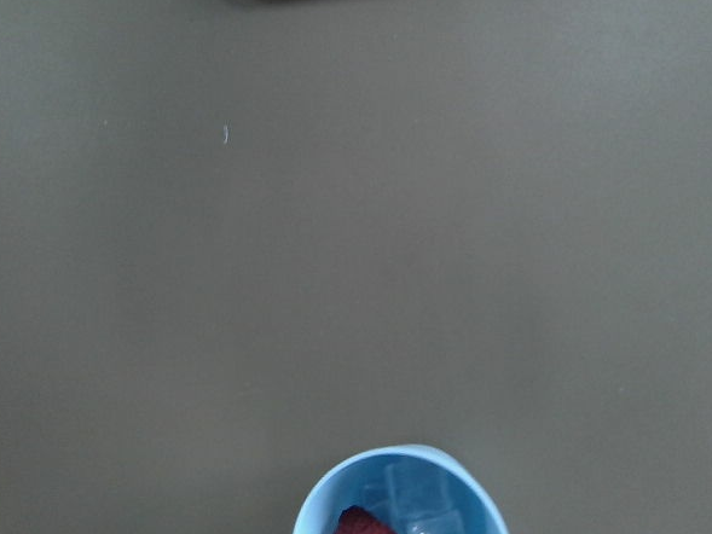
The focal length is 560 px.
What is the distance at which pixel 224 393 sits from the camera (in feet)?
0.978

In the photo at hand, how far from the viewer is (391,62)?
31.3cm

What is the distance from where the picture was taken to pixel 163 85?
1.105 ft

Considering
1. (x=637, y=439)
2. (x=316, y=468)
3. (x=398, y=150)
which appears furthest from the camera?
(x=398, y=150)

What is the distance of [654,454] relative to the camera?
0.257 m

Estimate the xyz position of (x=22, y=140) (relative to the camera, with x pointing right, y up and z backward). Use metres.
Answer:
(-0.210, 0.080, -0.349)

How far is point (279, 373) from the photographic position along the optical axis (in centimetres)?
29.5

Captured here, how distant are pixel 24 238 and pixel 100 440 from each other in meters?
0.131

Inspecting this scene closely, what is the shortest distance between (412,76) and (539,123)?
0.240 ft

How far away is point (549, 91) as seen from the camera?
11.57 inches

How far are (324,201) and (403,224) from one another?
0.149 feet

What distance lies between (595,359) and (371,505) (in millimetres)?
126

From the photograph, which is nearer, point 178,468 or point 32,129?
point 178,468

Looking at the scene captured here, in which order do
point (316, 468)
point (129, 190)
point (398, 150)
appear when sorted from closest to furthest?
point (316, 468), point (398, 150), point (129, 190)

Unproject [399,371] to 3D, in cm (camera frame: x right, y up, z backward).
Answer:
(2.2, -5.3, -28.4)

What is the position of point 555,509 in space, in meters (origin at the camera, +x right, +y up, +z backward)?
(0.093, -0.113, -0.261)

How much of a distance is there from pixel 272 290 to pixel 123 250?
94 millimetres

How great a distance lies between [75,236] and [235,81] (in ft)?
0.433

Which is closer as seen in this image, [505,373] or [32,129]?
[505,373]

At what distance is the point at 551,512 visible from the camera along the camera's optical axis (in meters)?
0.261

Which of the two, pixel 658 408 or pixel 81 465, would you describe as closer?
pixel 658 408

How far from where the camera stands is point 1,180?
0.347 metres

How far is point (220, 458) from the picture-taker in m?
0.293
